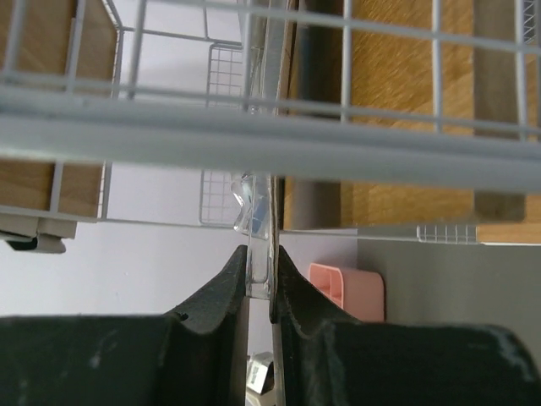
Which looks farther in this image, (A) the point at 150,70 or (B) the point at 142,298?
(B) the point at 142,298

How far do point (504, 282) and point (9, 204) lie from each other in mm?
425

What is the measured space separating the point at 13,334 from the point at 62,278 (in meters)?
0.823

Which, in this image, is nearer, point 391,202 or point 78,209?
point 391,202

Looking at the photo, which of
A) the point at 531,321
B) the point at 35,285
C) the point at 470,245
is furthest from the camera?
the point at 35,285

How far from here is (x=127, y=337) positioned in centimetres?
3.3

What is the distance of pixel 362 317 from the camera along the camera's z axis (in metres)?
0.574

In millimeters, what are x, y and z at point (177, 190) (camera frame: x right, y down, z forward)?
(-213, -35, 763)

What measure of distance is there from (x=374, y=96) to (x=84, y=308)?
2.680 ft

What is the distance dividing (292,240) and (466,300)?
44.6 centimetres

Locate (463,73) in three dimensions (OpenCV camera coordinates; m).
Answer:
(0.030, -0.021, 0.051)

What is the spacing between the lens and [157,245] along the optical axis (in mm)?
752

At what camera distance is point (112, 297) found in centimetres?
73.2

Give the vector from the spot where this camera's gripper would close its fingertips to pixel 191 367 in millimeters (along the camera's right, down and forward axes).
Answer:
(-7, 2, -104)

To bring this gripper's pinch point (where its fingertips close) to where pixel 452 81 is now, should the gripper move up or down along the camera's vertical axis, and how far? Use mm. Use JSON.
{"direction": "up", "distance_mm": 41}

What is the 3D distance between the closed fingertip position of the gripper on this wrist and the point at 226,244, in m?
0.637

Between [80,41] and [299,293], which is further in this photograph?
[80,41]

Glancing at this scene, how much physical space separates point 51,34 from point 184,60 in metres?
0.458

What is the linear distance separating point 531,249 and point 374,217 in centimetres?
32.4

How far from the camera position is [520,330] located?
320mm

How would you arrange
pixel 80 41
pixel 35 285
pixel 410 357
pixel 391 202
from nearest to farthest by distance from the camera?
1. pixel 410 357
2. pixel 391 202
3. pixel 80 41
4. pixel 35 285

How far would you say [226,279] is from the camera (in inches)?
4.00

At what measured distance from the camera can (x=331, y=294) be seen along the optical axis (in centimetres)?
70.8

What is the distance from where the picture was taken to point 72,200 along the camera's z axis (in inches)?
10.02

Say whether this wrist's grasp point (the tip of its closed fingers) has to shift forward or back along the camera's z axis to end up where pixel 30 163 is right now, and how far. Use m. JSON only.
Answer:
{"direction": "forward", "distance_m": 0.049}

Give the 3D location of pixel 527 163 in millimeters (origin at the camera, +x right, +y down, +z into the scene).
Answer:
(32, -5, 41)

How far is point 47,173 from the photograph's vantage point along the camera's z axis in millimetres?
217
